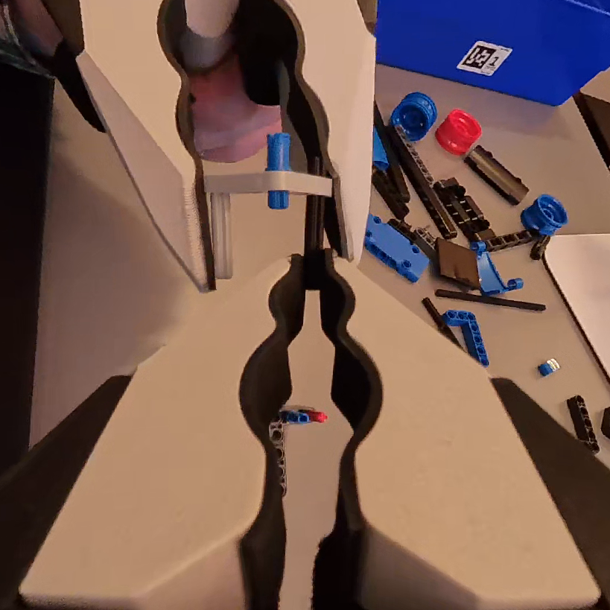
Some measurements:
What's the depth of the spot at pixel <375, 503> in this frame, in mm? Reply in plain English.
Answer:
The spot at pixel <375, 503> lies at roughly 73 mm from the camera.
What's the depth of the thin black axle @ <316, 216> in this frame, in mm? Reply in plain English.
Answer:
The thin black axle @ <316, 216> lies at roughly 144 mm from the camera.
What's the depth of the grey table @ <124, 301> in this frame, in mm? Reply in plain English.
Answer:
The grey table @ <124, 301> lies at roughly 298 mm from the camera.
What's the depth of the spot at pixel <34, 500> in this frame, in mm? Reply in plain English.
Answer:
The spot at pixel <34, 500> lies at roughly 74 mm from the camera.
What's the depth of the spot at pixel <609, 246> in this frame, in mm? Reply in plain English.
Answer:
The spot at pixel <609, 246> lies at roughly 506 mm from the camera.
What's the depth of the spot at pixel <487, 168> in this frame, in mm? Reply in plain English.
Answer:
The spot at pixel <487, 168> lies at roughly 478 mm from the camera.
